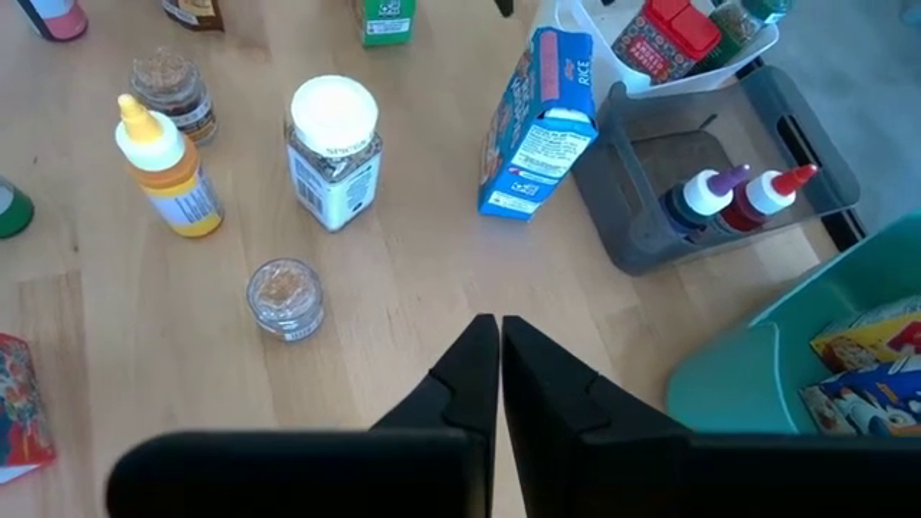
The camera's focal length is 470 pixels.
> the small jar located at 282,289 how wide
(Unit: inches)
1.5 inches.
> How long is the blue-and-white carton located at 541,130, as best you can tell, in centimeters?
13.4 centimeters.
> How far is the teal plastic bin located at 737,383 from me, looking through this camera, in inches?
10.6 inches.
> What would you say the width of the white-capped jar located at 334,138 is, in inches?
2.1 inches.
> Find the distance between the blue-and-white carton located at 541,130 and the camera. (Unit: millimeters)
268 millimeters.
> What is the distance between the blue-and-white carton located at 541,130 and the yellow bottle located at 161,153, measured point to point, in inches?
7.9 inches.
